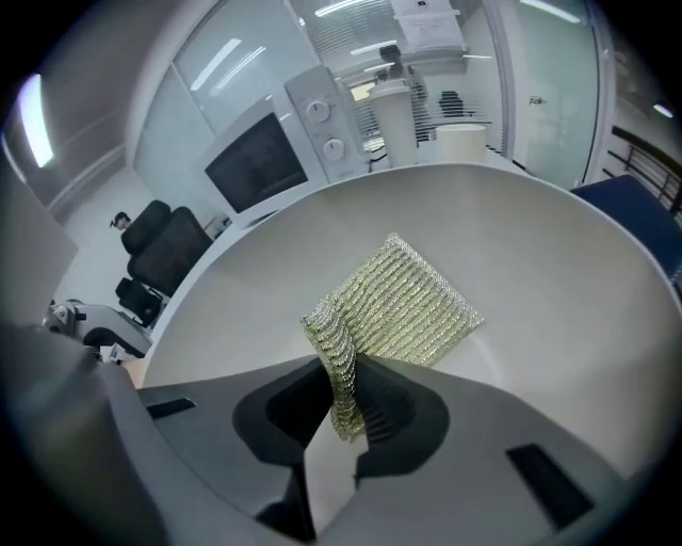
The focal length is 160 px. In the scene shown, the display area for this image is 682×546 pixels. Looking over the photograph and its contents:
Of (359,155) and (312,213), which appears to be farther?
(359,155)

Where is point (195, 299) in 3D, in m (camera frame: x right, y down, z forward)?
(-0.121, 0.021, 0.104)

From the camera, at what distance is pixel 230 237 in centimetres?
48.4

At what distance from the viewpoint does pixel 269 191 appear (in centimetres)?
36.0

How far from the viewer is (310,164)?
0.972 ft

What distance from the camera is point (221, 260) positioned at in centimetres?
11.4

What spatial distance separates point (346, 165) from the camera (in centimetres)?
29.2

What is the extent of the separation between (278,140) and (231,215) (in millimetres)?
290

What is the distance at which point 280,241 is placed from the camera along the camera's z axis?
0.125m

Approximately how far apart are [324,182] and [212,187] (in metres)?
0.333

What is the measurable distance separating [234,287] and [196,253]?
1.016m

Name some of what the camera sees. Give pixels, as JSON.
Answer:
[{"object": "gold mesh scrubber", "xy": [411, 304]}]

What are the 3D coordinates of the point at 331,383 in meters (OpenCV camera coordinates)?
(-0.008, 0.071, 0.092)

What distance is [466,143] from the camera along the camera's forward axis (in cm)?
16.1

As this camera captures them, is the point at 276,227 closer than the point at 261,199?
Yes

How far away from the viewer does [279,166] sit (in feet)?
1.011

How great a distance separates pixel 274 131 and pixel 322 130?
100 millimetres

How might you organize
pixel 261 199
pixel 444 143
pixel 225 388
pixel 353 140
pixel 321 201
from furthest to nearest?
pixel 261 199
pixel 353 140
pixel 444 143
pixel 321 201
pixel 225 388
